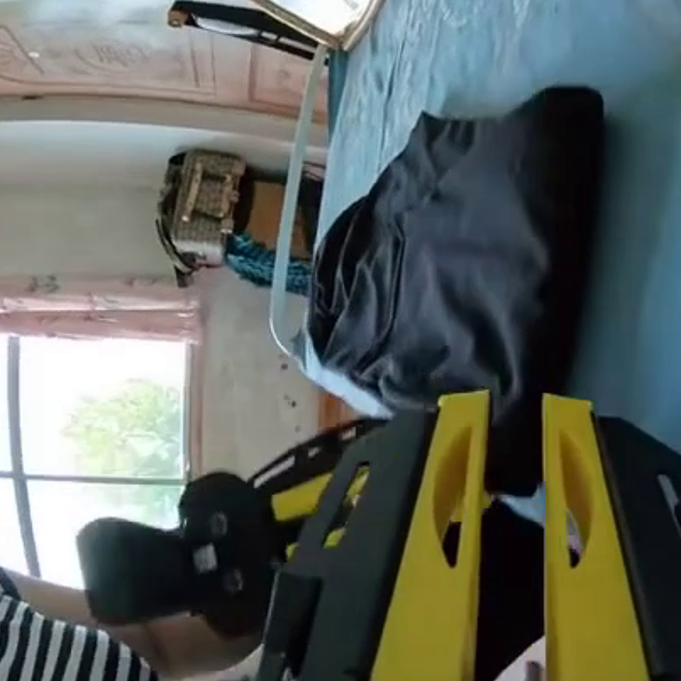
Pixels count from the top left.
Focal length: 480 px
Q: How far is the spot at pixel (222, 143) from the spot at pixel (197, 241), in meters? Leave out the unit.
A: 0.54
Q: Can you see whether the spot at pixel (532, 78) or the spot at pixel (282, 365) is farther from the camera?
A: spot at pixel (282, 365)
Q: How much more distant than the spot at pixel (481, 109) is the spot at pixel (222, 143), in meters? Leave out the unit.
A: 2.16
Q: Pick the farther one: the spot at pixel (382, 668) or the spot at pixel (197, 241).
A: spot at pixel (197, 241)
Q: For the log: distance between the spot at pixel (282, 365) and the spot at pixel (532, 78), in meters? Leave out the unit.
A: 3.42
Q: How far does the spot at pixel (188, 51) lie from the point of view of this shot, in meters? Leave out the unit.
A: 1.82
